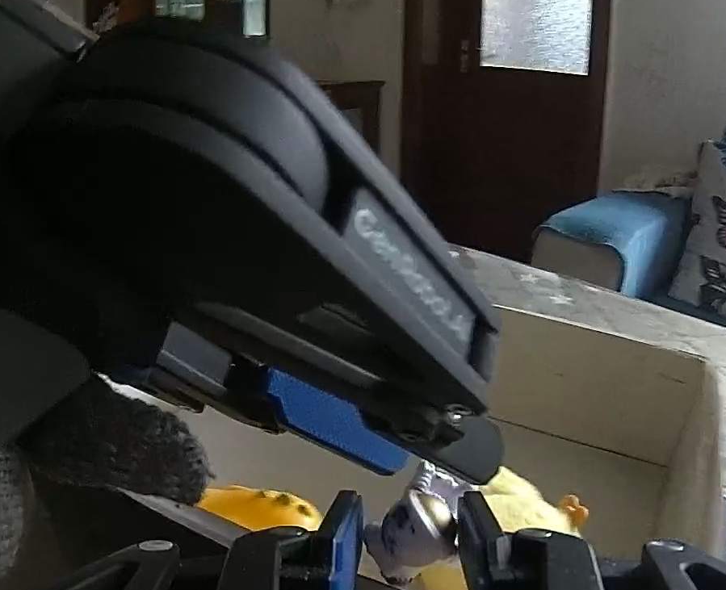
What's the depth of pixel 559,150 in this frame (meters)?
2.159
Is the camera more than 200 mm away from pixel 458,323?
No
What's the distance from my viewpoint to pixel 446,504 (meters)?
0.144
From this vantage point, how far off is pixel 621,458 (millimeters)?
288
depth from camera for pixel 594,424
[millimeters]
295
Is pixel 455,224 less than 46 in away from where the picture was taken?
No
